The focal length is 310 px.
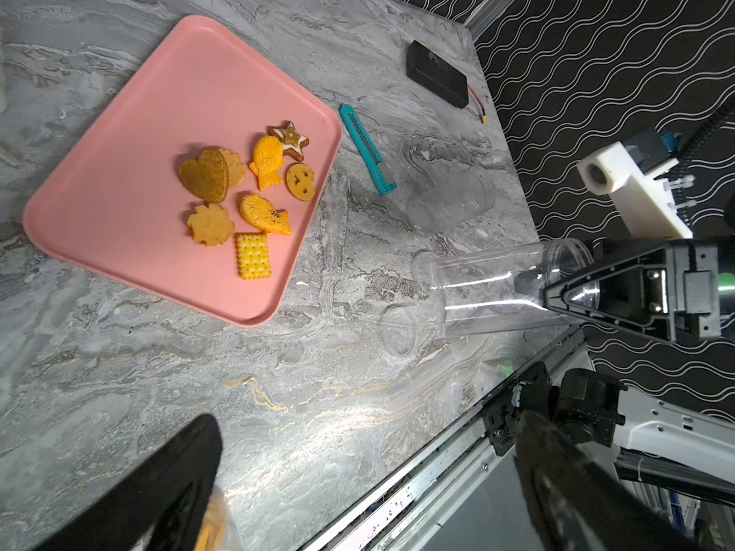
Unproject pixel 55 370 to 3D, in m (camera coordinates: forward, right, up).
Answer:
(0.250, -0.247, -0.070)

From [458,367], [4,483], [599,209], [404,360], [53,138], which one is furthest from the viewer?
[599,209]

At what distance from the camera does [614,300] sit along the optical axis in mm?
251

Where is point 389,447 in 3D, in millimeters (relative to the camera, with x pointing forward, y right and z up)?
(397, 28, -202)

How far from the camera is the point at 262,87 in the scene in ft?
1.30

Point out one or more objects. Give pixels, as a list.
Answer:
- clear jar (486, 290)

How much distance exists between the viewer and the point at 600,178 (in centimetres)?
25.2

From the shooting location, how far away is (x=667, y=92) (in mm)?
526

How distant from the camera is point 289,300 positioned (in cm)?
36.3

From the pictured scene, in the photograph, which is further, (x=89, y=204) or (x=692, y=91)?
(x=692, y=91)

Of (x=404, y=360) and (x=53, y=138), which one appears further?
(x=404, y=360)

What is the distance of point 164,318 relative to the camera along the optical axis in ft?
0.97

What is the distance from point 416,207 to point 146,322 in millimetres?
392

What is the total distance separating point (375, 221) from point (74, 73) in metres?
0.35

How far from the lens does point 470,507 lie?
1.467 ft

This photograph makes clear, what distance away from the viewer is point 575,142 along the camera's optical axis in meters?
0.65

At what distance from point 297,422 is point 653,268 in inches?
13.69

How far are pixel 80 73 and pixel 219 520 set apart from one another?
0.41 m
